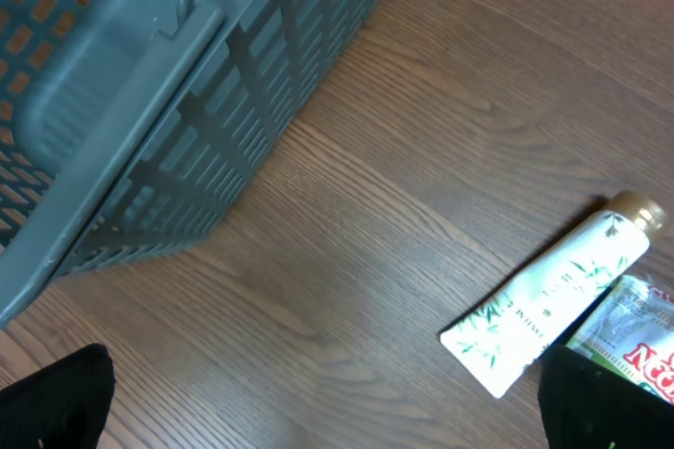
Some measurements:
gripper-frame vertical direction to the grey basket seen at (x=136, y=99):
up
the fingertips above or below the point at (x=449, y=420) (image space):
above
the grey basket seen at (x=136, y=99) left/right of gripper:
left
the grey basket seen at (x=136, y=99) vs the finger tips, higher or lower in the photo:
higher
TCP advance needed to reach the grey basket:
6.9 centimetres
